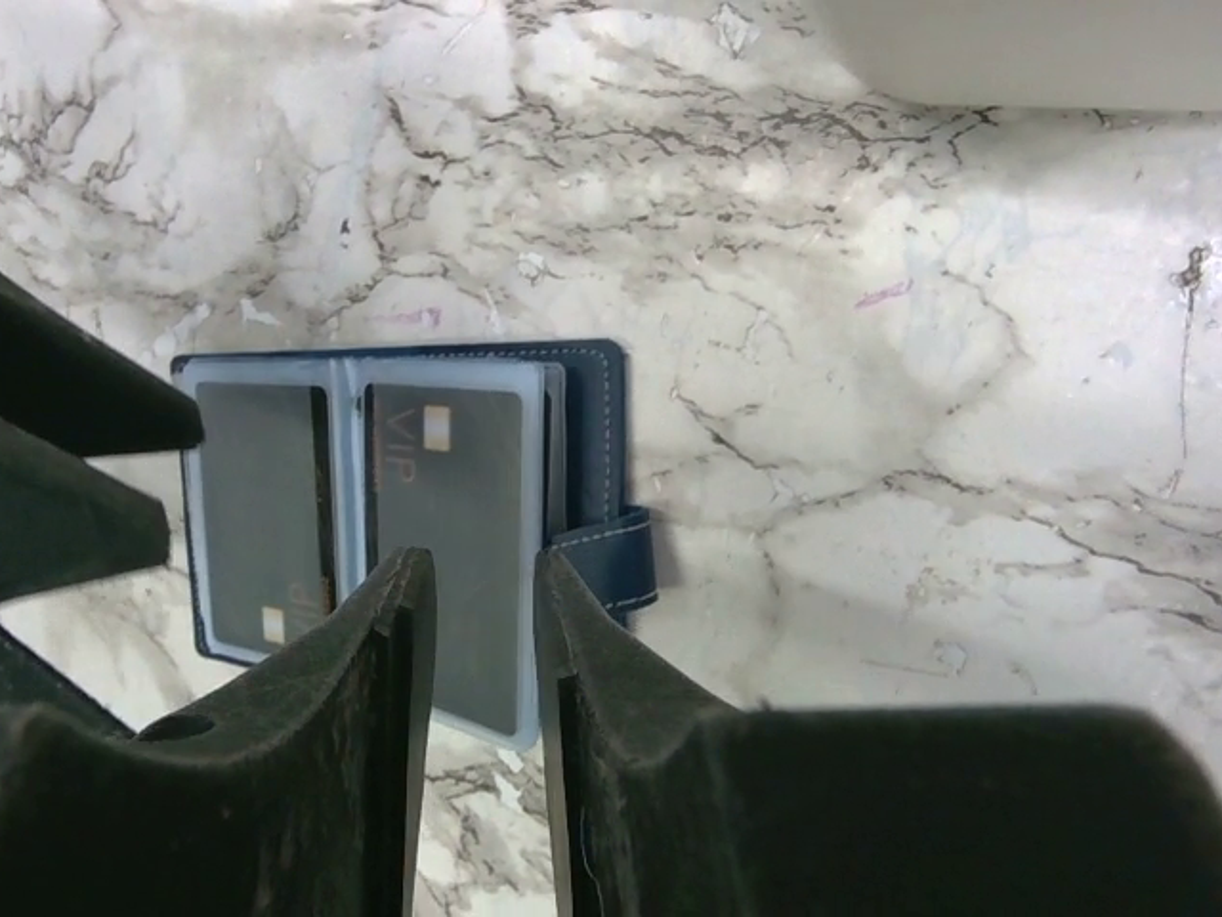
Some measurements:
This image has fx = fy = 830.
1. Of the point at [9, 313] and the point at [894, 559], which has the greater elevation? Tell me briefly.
It's the point at [9, 313].
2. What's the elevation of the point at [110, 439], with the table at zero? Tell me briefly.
Its height is 6.2 centimetres.
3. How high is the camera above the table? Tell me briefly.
The camera is at 18.8 centimetres.
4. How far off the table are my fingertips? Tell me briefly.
I'd estimate 6.5 centimetres.
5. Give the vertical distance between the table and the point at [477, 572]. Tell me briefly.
Its height is 1.9 centimetres.
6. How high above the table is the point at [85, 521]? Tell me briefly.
It's 9.7 centimetres up.
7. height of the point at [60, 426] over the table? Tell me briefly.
Its height is 7.1 centimetres.
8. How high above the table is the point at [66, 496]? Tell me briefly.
It's 10.0 centimetres up.
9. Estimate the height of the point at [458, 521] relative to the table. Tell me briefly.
Its height is 1.9 centimetres.
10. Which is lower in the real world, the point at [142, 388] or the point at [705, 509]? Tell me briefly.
The point at [705, 509] is lower.
